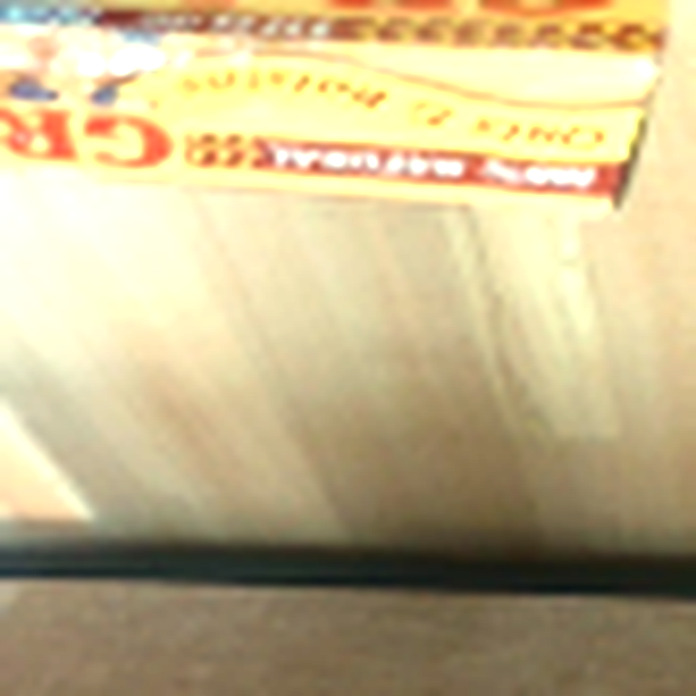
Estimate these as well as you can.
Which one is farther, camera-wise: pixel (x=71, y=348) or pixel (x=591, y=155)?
Pixel (x=71, y=348) is the farther one.
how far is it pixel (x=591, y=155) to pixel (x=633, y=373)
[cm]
The distance is about 23.0 cm.
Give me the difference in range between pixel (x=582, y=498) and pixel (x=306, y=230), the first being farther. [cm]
Roughly 10.5 cm farther from the camera.
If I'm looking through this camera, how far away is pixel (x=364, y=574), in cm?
Somewhere near 51.8 cm.
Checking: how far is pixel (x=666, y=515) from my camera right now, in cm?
49.1 cm.
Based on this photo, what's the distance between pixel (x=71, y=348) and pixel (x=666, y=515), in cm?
About 22.2 cm apart.
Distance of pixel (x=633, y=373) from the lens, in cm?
Its depth is about 42.2 cm.
